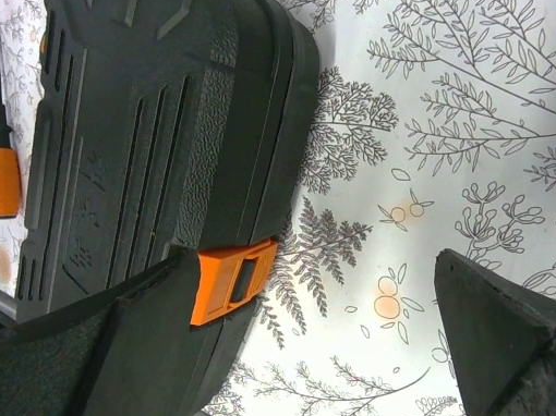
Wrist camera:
To reach the orange handle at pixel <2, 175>, the flipped-out orange latch would have to move horizontally in the image, toward the left.
The horizontal direction the tool case at pixel <179, 76> must move in the image to reach the orange handle is left.
depth from camera, the orange handle vs the tool case at pixel <179, 76>: farther
toward the flipped-out orange latch, the camera-relative depth direction for the orange handle: closer
